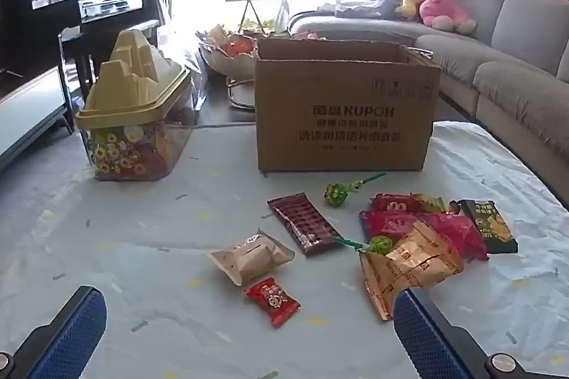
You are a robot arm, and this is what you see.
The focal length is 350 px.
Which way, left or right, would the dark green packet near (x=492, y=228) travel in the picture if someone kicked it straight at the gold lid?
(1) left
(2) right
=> 1
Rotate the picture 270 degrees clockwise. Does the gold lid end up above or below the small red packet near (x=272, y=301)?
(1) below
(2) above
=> 1
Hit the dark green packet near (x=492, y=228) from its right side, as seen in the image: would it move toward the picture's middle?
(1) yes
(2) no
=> 1
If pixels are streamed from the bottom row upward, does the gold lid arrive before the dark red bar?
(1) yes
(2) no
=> 2
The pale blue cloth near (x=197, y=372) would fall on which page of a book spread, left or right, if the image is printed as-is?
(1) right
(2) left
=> 2
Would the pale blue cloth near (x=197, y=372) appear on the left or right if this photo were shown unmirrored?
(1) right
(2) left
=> 2
